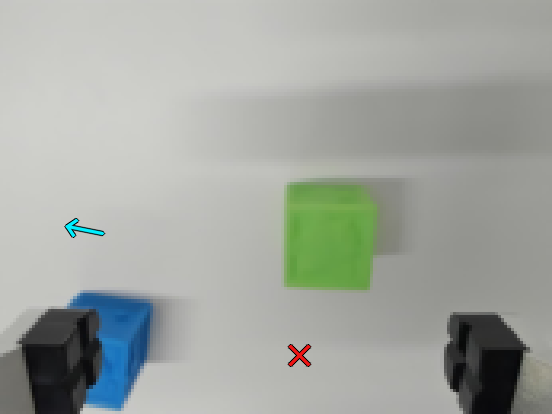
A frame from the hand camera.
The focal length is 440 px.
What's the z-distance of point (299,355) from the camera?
Approximately 13.3 in.
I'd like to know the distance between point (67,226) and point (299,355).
Approximately 7.7 in.
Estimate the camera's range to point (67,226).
Approximately 12.3 in.
